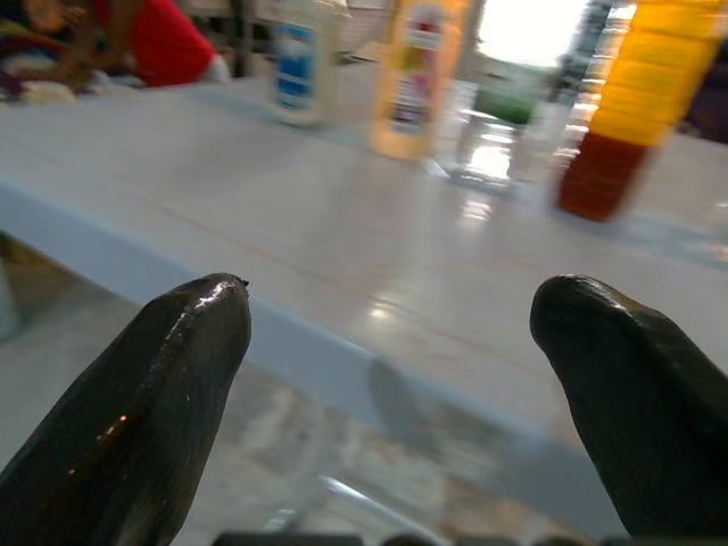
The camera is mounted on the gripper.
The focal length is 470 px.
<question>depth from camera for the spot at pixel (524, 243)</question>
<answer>Looks like 30.0 centimetres.</answer>
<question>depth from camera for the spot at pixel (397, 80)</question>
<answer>Looks like 35.8 centimetres.</answer>
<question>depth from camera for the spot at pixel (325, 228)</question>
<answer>Looks like 28.1 centimetres.</answer>
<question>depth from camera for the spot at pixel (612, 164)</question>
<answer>Looks like 31.1 centimetres.</answer>
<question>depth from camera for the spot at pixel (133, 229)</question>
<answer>Looks like 24.8 centimetres.</answer>
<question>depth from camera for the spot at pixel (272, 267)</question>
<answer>Looks like 23.6 centimetres.</answer>
